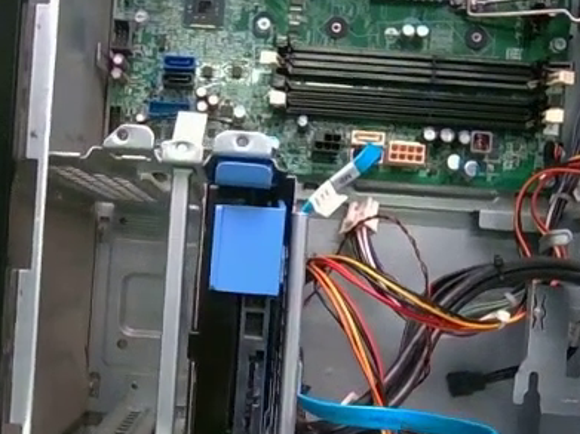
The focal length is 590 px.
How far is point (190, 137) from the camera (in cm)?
25.4
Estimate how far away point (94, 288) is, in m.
0.329
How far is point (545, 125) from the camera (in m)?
0.298
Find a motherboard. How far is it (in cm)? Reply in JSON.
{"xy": [312, 27], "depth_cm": 31.2}
